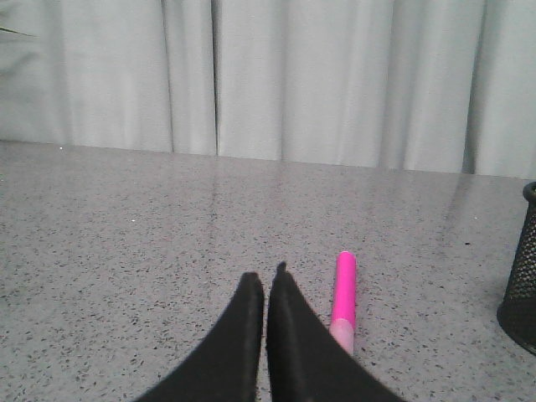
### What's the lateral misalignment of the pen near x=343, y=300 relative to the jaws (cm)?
5.4 right

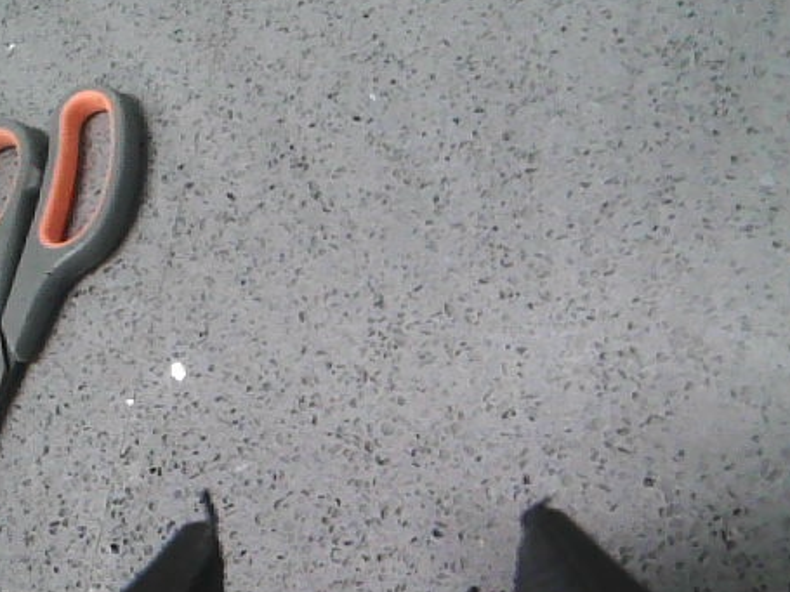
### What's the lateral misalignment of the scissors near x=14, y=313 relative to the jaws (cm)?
11.8 left

